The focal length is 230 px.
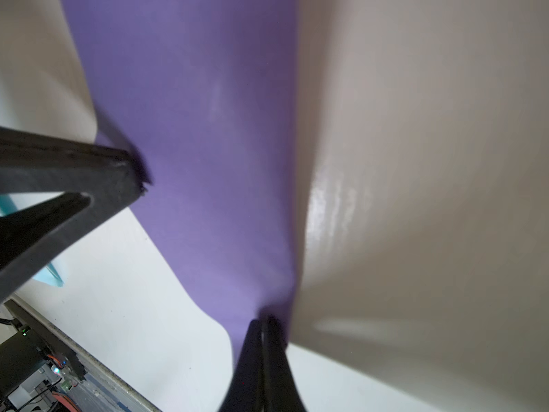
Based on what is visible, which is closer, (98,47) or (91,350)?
(98,47)

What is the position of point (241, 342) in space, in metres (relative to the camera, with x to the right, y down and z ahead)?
(-0.017, 0.062, 0.113)

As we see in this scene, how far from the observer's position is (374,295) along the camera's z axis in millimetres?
67

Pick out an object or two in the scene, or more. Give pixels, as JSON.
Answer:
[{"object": "paper", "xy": [212, 142]}]

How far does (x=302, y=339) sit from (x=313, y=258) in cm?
3.6

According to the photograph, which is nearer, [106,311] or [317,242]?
[317,242]

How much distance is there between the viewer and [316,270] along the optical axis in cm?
7.0

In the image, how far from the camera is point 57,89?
0.271 feet

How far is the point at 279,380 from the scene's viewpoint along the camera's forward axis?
65 millimetres

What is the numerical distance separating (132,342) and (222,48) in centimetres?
22.3

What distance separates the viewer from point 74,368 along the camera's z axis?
1.042 ft

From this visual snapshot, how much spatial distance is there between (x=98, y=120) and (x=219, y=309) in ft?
0.294

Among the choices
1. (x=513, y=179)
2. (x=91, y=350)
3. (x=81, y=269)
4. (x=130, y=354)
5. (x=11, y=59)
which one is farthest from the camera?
(x=91, y=350)

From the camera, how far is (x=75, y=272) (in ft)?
0.562

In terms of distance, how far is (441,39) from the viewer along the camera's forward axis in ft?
0.131

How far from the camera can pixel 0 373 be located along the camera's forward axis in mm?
305

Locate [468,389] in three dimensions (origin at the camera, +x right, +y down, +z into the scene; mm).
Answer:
(54, 48, 69)

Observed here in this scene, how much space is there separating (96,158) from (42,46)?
1.74 inches
